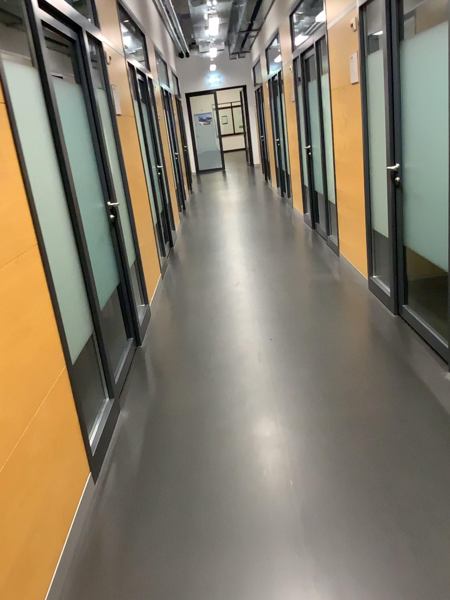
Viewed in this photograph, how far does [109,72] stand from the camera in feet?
12.8

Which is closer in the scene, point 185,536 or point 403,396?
point 185,536

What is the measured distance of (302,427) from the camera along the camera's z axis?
101 inches

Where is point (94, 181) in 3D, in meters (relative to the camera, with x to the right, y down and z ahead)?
(-0.81, -0.74, 3.34)

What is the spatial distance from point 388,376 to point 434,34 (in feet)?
5.69

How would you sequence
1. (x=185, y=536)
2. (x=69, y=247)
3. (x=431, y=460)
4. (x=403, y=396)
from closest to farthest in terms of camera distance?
(x=185, y=536), (x=431, y=460), (x=69, y=247), (x=403, y=396)

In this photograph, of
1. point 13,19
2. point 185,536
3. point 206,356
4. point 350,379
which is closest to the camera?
point 185,536

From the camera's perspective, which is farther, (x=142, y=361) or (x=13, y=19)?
(x=13, y=19)

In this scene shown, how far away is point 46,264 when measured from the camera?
2.10 metres

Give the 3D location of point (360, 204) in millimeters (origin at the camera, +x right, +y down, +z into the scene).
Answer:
(1088, -768, 4326)

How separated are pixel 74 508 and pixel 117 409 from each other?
34.6 inches

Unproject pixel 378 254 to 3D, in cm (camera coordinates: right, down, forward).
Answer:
(113, -33, 398)

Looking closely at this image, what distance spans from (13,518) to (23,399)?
36 centimetres

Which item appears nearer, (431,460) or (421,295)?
(431,460)

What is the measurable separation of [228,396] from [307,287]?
1842 mm

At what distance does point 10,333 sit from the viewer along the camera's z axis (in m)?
1.68

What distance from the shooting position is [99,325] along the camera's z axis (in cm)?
365

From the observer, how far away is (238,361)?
335 centimetres

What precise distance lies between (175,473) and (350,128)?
3.12 metres

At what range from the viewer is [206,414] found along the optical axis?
9.15 ft

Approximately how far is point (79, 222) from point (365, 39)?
2309 mm

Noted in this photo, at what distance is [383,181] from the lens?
3.57 m

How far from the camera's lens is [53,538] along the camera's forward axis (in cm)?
183
